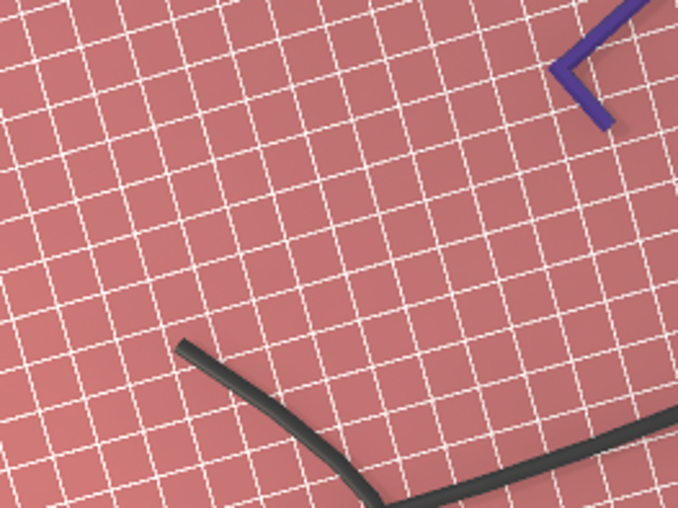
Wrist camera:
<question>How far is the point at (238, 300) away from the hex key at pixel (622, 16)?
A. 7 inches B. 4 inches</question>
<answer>A</answer>
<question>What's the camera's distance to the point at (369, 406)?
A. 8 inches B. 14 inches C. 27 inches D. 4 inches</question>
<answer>B</answer>
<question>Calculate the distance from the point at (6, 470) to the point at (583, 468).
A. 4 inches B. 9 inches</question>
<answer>B</answer>
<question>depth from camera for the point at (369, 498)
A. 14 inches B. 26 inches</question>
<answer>A</answer>
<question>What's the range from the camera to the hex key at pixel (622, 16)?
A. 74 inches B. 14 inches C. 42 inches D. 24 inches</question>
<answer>B</answer>
